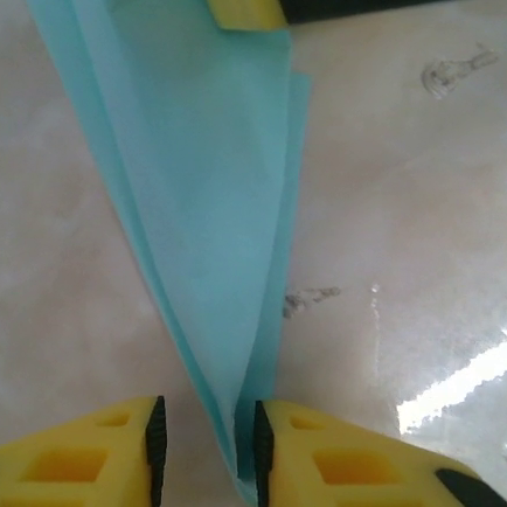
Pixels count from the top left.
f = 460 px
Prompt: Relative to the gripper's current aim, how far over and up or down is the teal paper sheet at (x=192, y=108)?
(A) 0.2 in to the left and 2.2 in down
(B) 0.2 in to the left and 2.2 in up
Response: (B) 0.2 in to the left and 2.2 in up

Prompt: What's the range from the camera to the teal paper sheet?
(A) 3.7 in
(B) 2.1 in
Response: (A) 3.7 in

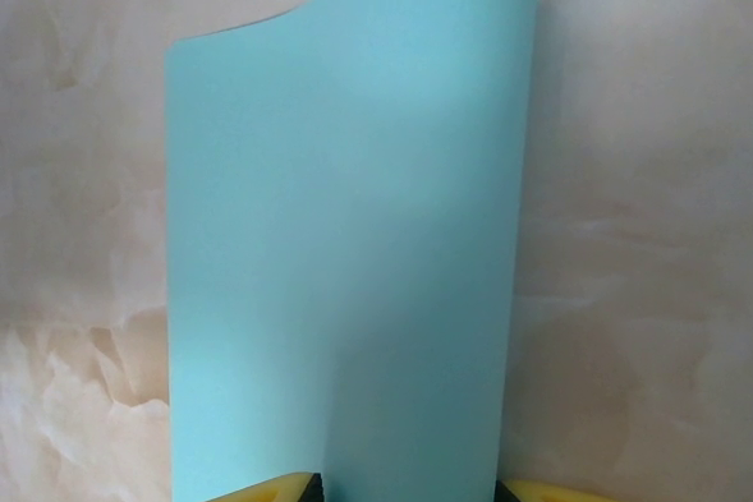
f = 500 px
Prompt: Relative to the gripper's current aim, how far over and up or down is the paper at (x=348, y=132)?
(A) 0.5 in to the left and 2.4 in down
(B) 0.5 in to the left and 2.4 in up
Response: (B) 0.5 in to the left and 2.4 in up

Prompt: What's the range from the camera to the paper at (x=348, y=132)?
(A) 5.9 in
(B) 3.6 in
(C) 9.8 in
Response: (B) 3.6 in

